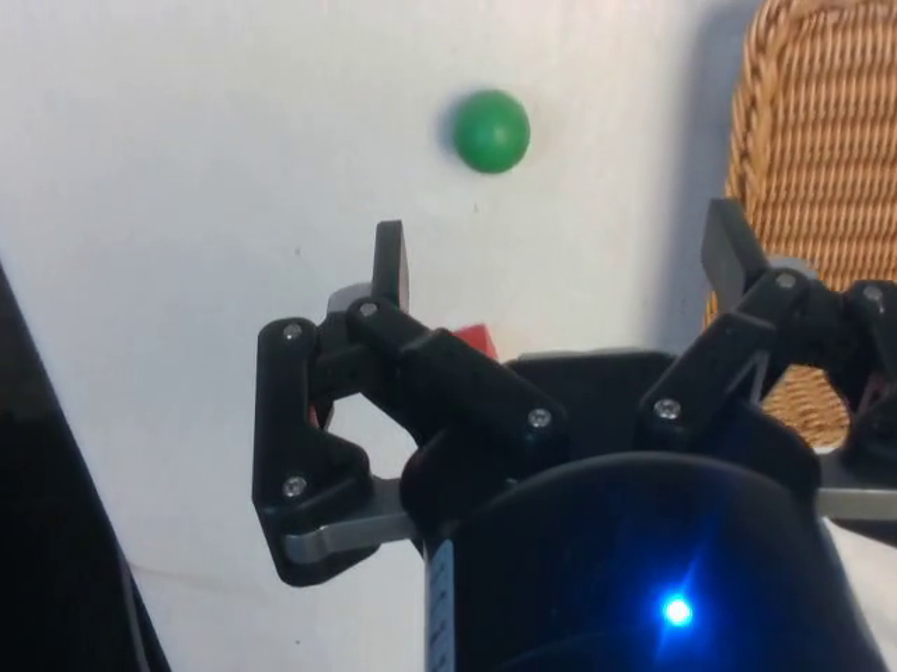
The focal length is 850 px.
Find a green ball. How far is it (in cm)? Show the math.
Location: (492, 129)
Edge pixels: (487, 90), (487, 174)
Size in pixels = 174 - 90 = 84 px
Physical size: about 4.3 cm
Depth = focal length * physical size / size in pixels = 850 * 4.3 / 84 = 43.5 cm
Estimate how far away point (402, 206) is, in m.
0.516
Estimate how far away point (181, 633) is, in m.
0.761
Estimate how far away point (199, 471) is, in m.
0.643
